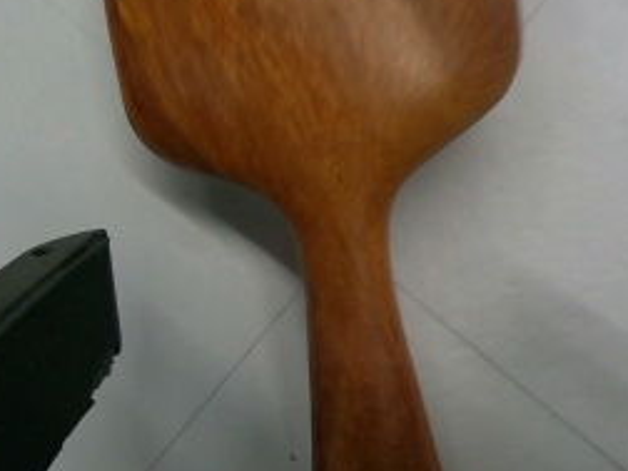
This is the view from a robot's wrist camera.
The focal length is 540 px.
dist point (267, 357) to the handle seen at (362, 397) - 0.045 meters
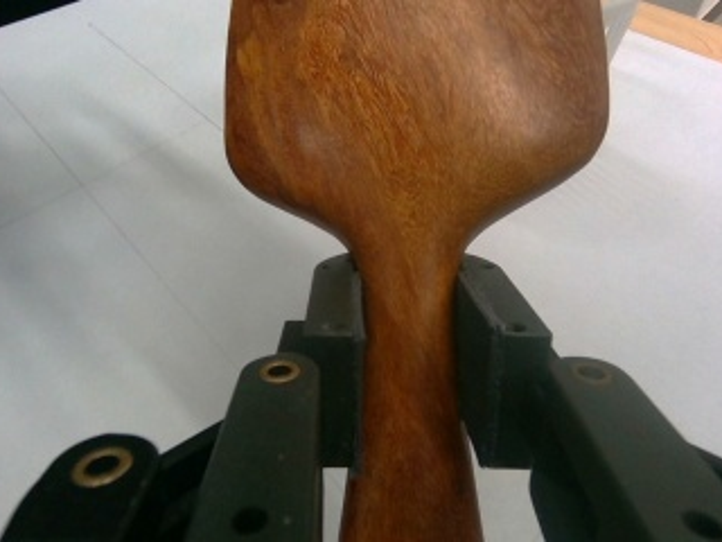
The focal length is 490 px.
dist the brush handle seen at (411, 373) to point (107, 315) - 0.209 meters
